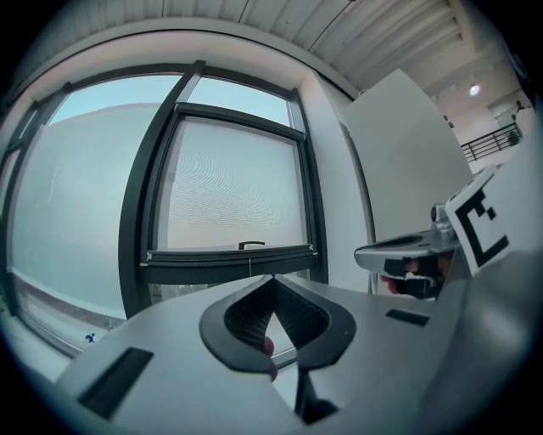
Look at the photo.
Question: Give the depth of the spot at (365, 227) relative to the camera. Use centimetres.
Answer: roughly 48.7 centimetres

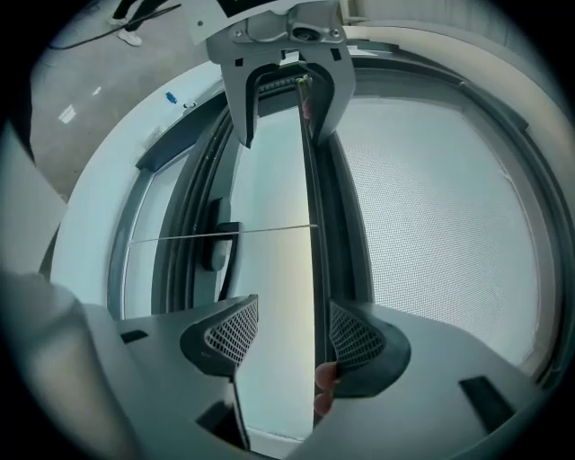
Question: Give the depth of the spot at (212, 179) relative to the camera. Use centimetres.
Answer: roughly 21.4 centimetres

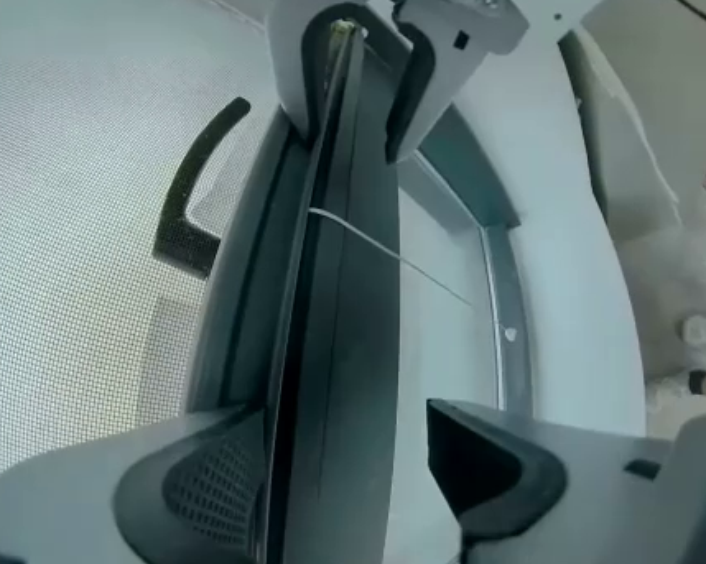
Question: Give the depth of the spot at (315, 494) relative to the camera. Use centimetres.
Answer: roughly 9.0 centimetres

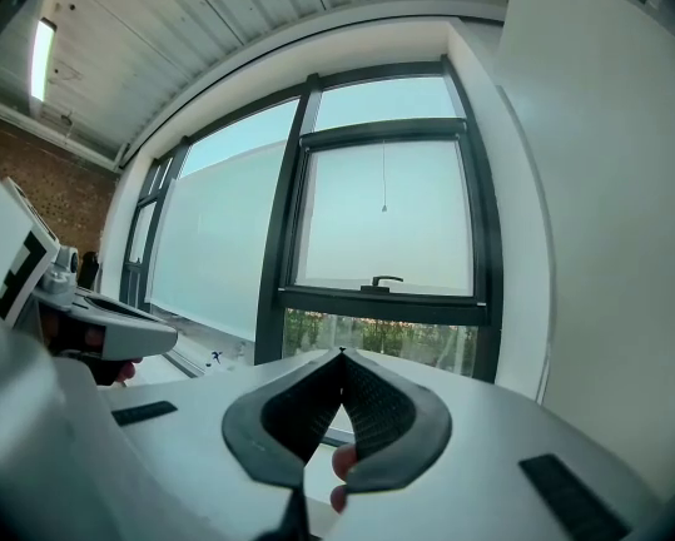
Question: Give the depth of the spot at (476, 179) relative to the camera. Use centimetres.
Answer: roughly 60.4 centimetres

